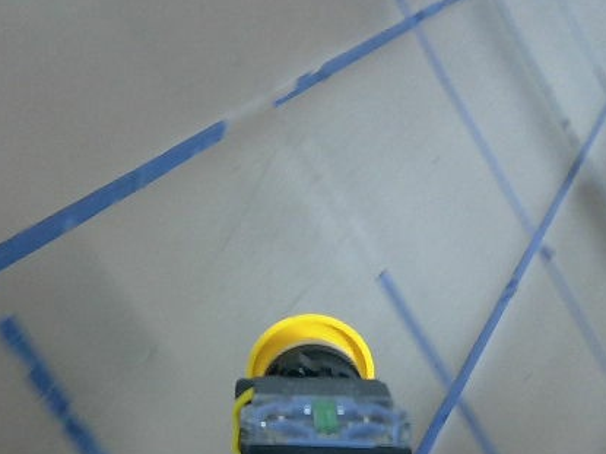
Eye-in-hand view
> What distance is there between the spot at <86, 132> and the spot at <507, 349>?
(A) 39.2 cm (B) 74.6 cm (C) 20.6 cm
(A) 39.2 cm
> does the spot at <507, 349> sit closer to the lens than the spot at <197, 145> does
(A) Yes (B) No
(B) No
> What's the camera's distance to the spot at <348, 113>?
(A) 85.9 cm (B) 53.9 cm
(B) 53.9 cm
> From the camera's point of view, is the spot at <589, 232> or the spot at <63, 253> farther away?
(A) the spot at <63, 253> (B) the spot at <589, 232>
(B) the spot at <589, 232>
> Along the viewing direction, how far away is the spot at <86, 132>?
(A) 60.4 cm (B) 37.3 cm
(B) 37.3 cm
> How far do you reckon the spot at <567, 267> is from the spot at <348, 113>?
(A) 7.4 cm (B) 31.3 cm (C) 64.2 cm (D) 15.3 cm
(B) 31.3 cm
